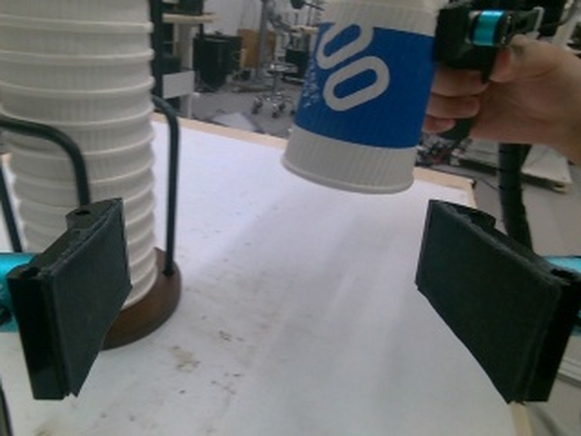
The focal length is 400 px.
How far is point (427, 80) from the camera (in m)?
0.19
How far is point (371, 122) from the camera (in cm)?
18.7
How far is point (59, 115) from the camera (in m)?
0.18
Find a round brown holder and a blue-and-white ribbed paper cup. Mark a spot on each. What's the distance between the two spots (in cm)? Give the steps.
Round brown holder: pixel (142, 317), depth ≈ 24.1 cm
Blue-and-white ribbed paper cup: pixel (351, 149), depth ≈ 19.2 cm
Gap in the image plane ≈ 14.7 cm
Depth gap = 24.1 - 19.2 = 4.9 cm
Total distance = sqrt(gap in the image plane^2 + depth gap^2) = sqrt(14.7^2 + 4.9^2) = 15.5 cm
